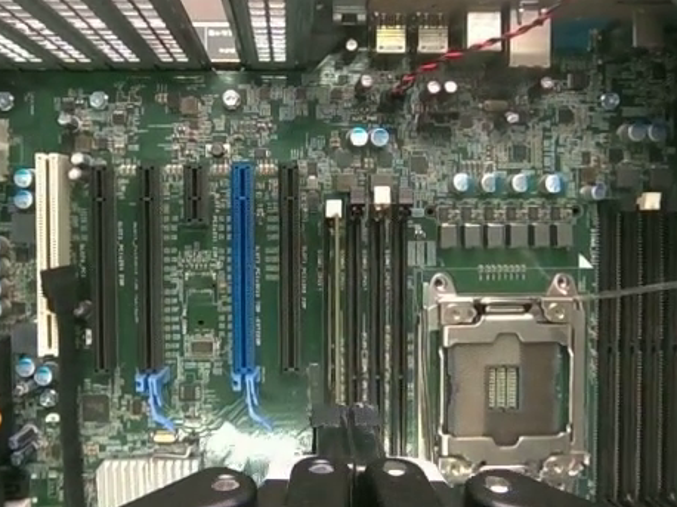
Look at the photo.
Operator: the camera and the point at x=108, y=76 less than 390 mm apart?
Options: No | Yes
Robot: Yes
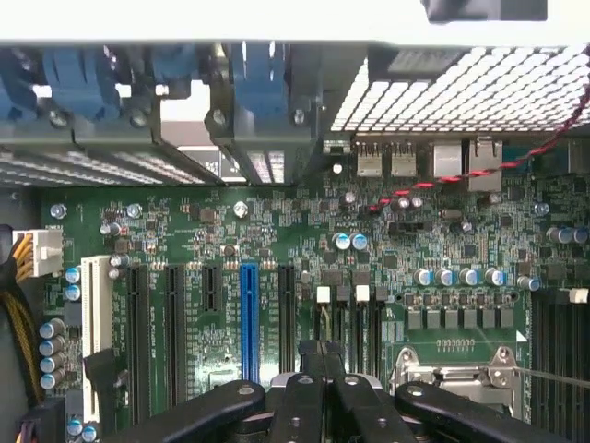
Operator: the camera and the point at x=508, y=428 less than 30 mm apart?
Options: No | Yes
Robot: No
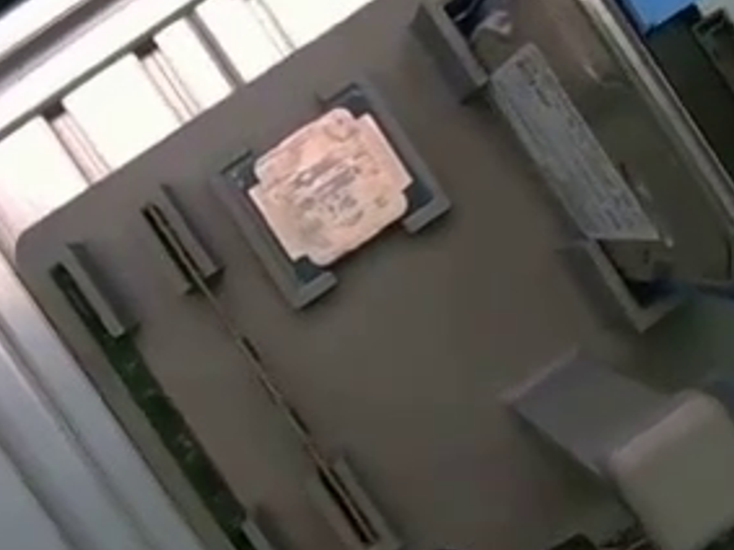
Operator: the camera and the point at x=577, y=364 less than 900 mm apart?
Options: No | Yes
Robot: Yes
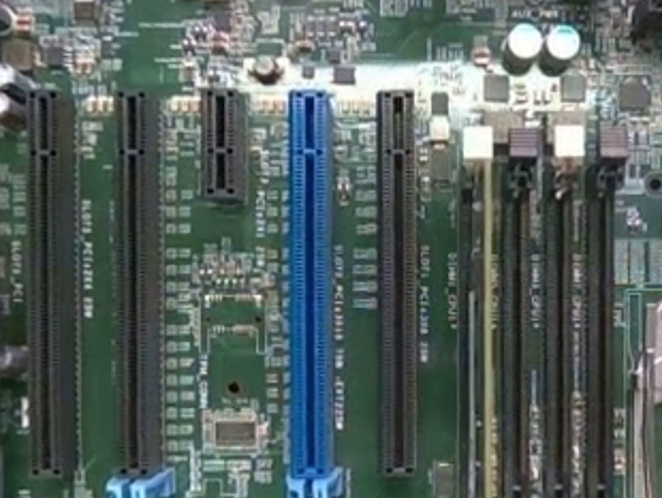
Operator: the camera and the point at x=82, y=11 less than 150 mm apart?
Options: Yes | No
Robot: No
